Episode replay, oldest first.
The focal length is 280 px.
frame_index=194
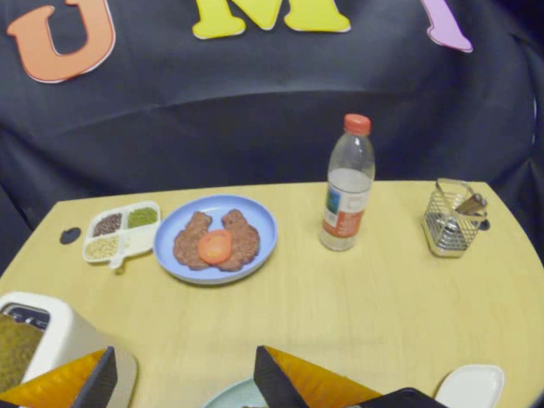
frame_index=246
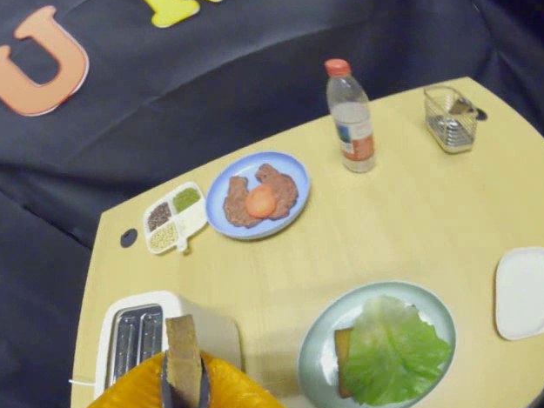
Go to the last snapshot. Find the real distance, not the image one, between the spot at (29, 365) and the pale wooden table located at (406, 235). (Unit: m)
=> 1.130 m
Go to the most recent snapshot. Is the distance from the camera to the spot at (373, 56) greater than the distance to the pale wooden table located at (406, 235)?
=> yes
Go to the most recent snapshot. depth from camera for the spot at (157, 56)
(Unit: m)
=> 0.545 m
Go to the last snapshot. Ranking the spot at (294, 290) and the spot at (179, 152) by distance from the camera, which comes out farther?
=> the spot at (179, 152)
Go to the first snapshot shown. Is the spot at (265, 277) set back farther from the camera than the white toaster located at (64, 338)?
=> yes
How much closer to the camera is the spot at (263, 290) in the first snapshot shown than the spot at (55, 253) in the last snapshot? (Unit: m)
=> 0.366 m
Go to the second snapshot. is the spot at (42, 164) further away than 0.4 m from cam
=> yes
